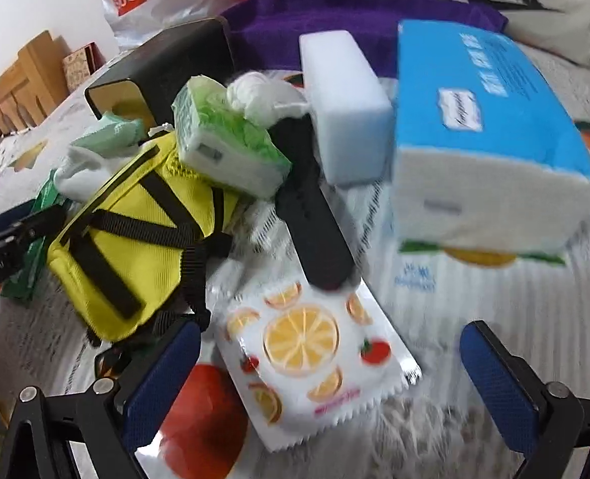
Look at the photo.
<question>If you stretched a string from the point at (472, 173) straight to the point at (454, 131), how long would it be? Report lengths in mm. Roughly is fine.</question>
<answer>Best guess: 16 mm.</answer>
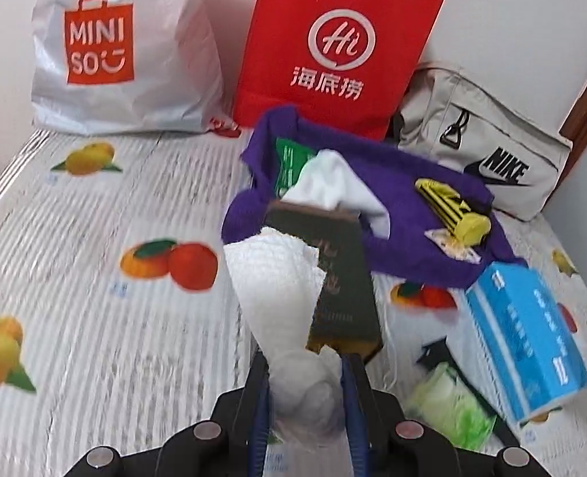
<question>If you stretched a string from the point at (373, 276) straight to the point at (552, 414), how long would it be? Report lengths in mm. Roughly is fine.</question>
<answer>Best guess: 256 mm.</answer>
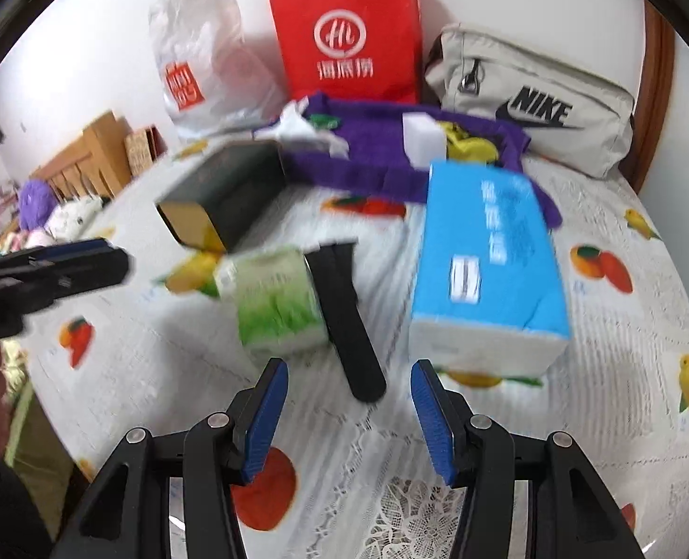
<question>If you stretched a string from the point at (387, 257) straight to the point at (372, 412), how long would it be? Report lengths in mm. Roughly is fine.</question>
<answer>Best guess: 122 mm.</answer>
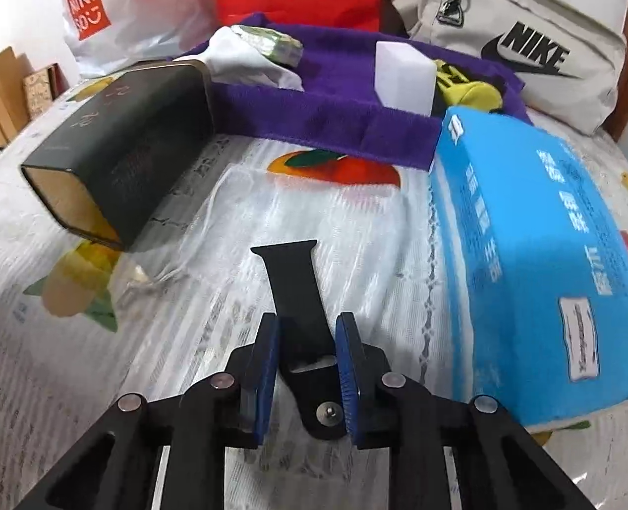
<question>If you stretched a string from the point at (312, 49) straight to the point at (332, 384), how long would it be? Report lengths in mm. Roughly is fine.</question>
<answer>Best guess: 360 mm.</answer>
